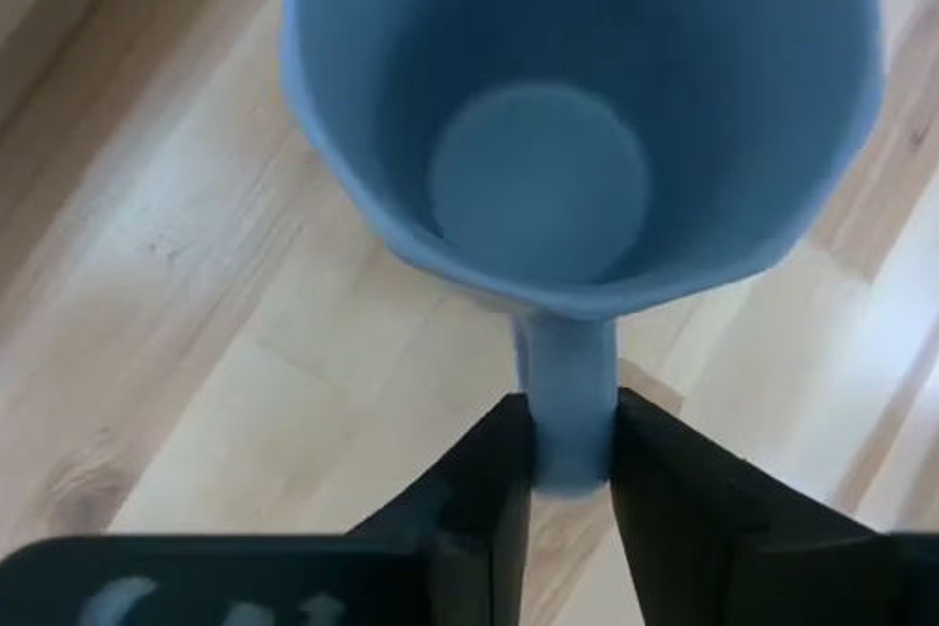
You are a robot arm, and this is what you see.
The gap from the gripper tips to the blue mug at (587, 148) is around 7 centimeters.
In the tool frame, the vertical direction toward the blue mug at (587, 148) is up.
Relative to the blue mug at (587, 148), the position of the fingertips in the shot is lower.
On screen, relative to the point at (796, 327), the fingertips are lower.
